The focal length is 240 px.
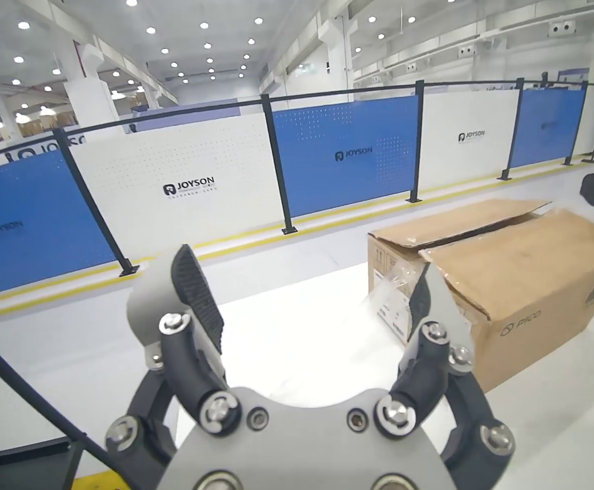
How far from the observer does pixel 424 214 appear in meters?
2.31

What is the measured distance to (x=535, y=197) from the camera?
234.8 centimetres

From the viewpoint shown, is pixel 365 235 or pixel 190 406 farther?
pixel 365 235

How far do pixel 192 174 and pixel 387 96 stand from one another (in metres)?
1.91

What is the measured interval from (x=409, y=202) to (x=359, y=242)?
107.3cm

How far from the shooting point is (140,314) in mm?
81

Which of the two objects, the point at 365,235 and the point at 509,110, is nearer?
the point at 365,235

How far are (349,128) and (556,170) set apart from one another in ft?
10.52

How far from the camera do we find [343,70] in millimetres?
6717

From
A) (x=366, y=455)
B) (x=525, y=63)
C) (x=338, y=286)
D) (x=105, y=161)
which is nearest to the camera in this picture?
(x=366, y=455)

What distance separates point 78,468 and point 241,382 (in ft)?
3.50

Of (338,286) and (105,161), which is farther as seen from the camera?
(105,161)

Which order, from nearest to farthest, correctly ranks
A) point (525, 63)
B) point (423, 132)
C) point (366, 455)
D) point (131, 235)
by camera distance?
point (366, 455) < point (131, 235) < point (423, 132) < point (525, 63)

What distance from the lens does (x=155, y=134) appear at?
1799mm

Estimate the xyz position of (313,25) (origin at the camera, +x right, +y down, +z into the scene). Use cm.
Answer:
(42.9, -587.3, 623.4)

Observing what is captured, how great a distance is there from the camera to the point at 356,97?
2.14 metres

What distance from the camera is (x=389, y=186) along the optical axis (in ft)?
8.29

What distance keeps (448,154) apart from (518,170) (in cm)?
138.3

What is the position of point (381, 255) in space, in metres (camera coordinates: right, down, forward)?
(0.141, 0.017, 0.390)

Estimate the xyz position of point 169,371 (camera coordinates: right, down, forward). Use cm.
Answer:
(-3.7, 3.7, 6.8)

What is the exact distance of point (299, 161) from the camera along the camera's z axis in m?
2.18

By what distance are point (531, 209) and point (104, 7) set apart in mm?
7067

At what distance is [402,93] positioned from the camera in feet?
7.34
